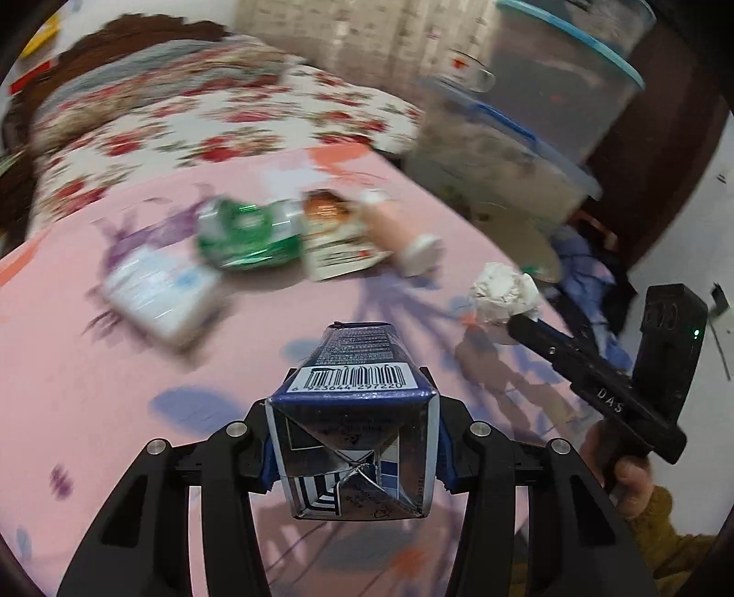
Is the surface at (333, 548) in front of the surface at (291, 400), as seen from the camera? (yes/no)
no
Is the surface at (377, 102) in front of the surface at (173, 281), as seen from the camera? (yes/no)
no
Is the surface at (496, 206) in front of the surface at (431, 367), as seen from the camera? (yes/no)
no
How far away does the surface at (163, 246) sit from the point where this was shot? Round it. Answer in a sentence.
The range from the camera to the surface at (163, 246) is 0.24 m.
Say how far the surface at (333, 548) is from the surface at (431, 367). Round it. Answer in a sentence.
The segment joining the surface at (333, 548) and the surface at (431, 367) has a length of 0.16 m.
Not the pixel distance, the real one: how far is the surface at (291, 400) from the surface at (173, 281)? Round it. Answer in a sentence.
The Euclidean distance from the surface at (291, 400) to the surface at (173, 281) measures 0.17 m.
